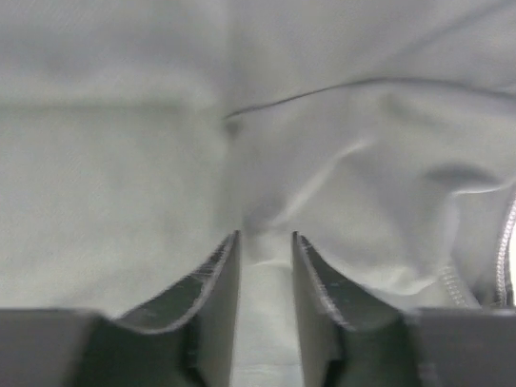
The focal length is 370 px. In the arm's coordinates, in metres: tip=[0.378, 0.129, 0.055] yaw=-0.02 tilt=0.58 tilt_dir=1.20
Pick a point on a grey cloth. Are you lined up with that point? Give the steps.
Grey cloth: pixel (160, 107)
Where the gripper would land: (246, 206)
Offset right in the image ~ -0.038 m
Offset up in the image ~ 0.051 m
Image right, in the arm's axes = (cos(yaw), sin(yaw)) = (cos(-0.02), sin(-0.02)) = (1.000, -0.020)
Image up, in the arm's axes = (-sin(yaw), cos(yaw)) = (0.020, 1.000)
Move = offset right * image right + offset up * image up = -0.038 * (1.000, -0.020) + 0.051 * (0.020, 1.000) = (-0.037, 0.052) m
Target = tip + move = (0.378, 0.129) + (-0.037, 0.052) = (0.341, 0.181) m
Length of the move = sqrt((-0.037)**2 + 0.052**2) = 0.064 m
Lined up (within 0.02 m)? 0.064 >= 0.02, so no
